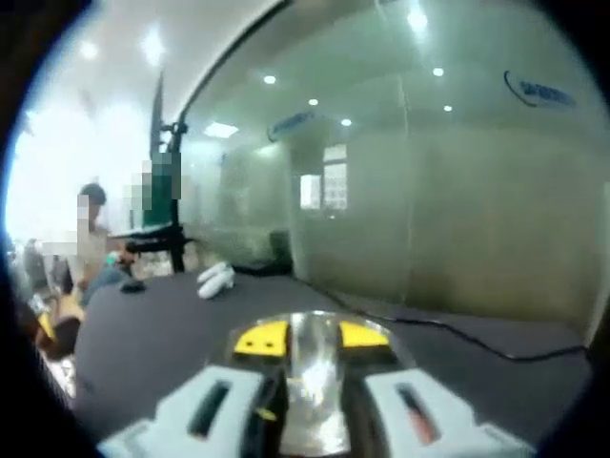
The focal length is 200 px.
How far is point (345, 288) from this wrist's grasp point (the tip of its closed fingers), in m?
0.486

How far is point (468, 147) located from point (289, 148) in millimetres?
565

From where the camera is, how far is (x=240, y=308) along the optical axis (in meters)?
0.437

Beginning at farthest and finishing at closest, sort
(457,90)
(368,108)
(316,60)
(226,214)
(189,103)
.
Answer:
(189,103)
(226,214)
(316,60)
(368,108)
(457,90)

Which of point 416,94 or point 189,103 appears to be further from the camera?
point 189,103

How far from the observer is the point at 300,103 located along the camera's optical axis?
605mm

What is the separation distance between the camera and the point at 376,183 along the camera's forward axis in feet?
1.589

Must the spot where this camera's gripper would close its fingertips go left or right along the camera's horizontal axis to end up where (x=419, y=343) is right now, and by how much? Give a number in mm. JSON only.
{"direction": "right", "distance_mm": 176}

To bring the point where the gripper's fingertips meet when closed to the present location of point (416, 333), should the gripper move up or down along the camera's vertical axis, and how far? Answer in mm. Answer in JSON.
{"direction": "down", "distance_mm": 139}

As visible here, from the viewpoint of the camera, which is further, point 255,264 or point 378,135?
point 255,264

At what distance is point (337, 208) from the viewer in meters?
0.570

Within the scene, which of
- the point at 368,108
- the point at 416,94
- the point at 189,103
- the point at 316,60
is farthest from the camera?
the point at 189,103

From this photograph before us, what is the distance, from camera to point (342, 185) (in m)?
0.549

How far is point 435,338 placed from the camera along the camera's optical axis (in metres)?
0.280

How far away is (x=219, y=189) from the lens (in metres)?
1.088

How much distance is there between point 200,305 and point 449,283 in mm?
615

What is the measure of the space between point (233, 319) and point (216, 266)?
0.271 metres

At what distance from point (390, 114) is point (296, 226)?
46.3 centimetres

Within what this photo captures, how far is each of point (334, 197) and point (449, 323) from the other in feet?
1.467

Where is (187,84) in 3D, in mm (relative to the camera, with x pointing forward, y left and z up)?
(1439, 1412, 1634)

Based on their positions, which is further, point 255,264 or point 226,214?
point 226,214

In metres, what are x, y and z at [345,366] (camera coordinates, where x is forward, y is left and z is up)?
(0.063, -0.012, -0.052)

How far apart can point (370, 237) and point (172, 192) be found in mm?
870

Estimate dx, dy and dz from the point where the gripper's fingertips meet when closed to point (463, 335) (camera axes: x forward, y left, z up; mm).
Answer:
(132, -271, -142)

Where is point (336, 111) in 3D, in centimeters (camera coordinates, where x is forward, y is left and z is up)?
(52.1, -6.9, 35.8)

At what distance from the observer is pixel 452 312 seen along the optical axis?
37.9cm

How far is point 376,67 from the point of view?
41.9 cm
